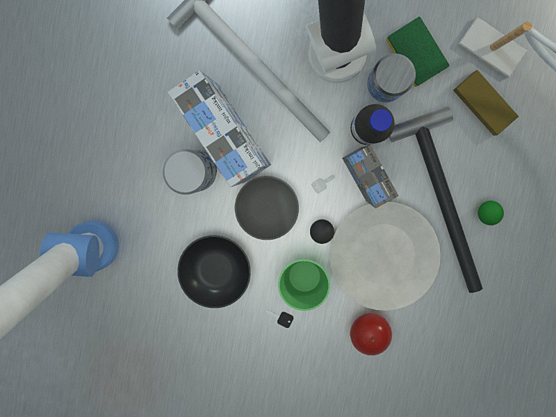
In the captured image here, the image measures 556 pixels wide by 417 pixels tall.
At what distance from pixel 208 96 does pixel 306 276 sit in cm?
39.0

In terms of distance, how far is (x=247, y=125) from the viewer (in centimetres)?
118.1

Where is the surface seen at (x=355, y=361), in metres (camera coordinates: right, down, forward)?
(0.139, 0.275, 1.203)

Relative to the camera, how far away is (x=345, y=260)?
1.180m

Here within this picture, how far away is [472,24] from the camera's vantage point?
1.137m

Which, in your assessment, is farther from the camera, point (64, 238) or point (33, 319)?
point (33, 319)

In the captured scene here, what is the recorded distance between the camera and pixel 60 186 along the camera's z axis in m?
1.206

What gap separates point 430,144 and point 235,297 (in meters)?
0.429

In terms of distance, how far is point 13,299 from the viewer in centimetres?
84.0

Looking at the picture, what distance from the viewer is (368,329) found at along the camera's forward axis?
113.2 cm

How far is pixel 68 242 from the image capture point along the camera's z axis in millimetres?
1061

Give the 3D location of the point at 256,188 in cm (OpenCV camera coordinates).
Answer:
(-3.9, -3.5, 118.0)

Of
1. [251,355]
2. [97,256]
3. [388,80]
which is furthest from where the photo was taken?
[251,355]

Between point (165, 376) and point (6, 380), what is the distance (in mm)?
297

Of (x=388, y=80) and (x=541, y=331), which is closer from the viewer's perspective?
(x=388, y=80)

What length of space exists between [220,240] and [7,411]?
51.6 centimetres

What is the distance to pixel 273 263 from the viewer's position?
1197mm
